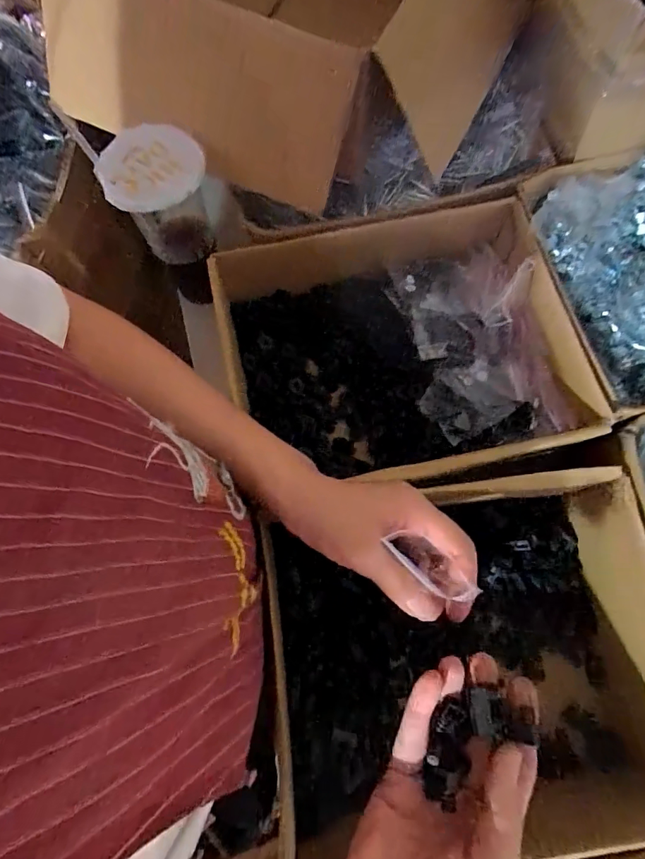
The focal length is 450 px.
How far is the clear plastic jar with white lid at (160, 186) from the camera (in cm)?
43.4
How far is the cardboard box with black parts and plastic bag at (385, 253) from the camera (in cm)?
46.5
